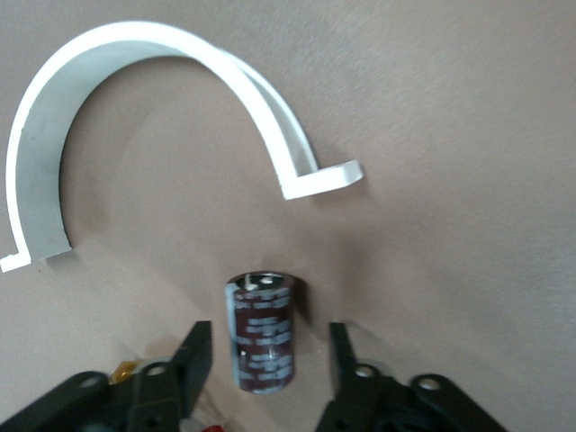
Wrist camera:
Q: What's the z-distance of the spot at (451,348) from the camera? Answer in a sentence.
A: The camera sees the spot at (451,348) at a depth of 0.148 meters.
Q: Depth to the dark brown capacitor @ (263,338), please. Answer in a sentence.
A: Relative to the camera, the dark brown capacitor @ (263,338) sits at a depth of 0.147 meters.
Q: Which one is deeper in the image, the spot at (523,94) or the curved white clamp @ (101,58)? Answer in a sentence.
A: Seen from the camera, of the curved white clamp @ (101,58) and the spot at (523,94) the further one is the curved white clamp @ (101,58).
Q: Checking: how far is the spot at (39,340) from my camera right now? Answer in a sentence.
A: The range from the camera to the spot at (39,340) is 0.230 meters.
